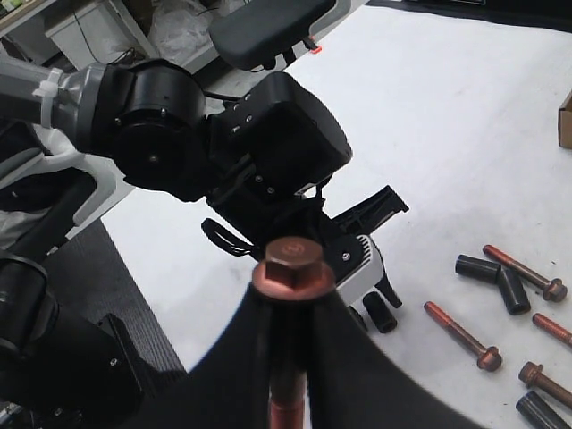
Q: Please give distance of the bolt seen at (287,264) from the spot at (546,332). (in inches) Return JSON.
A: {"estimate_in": 12.8}
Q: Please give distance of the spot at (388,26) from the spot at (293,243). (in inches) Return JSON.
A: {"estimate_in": 28.3}
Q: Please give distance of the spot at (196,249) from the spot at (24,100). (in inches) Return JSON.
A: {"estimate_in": 12.3}
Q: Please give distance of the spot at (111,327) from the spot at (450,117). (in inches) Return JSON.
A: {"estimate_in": 18.6}
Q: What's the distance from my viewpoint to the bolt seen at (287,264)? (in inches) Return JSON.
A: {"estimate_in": 3.8}
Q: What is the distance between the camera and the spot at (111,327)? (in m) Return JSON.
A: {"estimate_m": 0.506}
